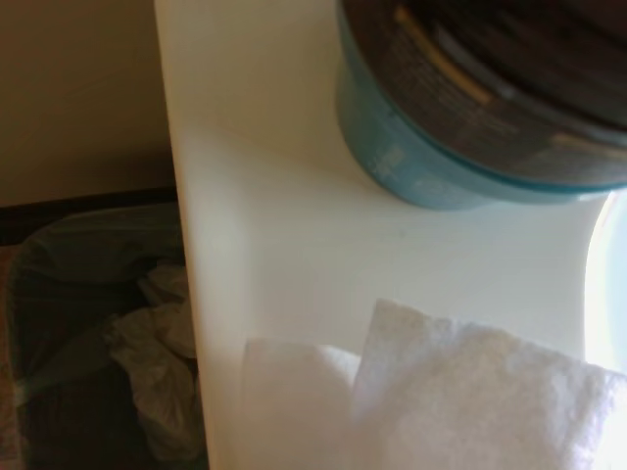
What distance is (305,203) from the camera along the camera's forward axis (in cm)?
15.7

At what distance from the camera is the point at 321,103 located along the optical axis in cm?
15.9

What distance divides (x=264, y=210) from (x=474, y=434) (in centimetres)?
7.6

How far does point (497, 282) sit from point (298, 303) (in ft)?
0.177

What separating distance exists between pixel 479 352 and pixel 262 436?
0.190 feet

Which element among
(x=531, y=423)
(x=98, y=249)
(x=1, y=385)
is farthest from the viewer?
(x=1, y=385)

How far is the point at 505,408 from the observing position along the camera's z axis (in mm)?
134

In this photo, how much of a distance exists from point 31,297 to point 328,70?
1.885 feet

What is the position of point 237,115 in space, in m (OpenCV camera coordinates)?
(-0.023, -0.033, 0.157)

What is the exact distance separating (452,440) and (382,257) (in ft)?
0.159

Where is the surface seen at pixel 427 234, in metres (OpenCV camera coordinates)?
(0.029, -0.001, 0.159)

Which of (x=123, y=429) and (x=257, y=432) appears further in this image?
(x=123, y=429)

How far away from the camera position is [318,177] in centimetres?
15.7

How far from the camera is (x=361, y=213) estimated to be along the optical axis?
0.157 metres

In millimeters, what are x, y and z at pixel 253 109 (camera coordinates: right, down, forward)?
(-18, -35, 157)

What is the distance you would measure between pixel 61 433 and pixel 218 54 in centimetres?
60.9

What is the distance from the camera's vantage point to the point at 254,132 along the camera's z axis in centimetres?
15.7

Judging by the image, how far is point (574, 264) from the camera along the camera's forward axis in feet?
0.530

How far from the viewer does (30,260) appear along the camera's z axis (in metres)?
0.616

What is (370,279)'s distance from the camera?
15.6cm

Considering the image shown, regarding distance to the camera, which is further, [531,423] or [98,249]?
[98,249]

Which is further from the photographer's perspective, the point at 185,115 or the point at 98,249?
the point at 98,249

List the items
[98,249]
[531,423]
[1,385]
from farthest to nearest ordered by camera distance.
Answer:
[1,385]
[98,249]
[531,423]
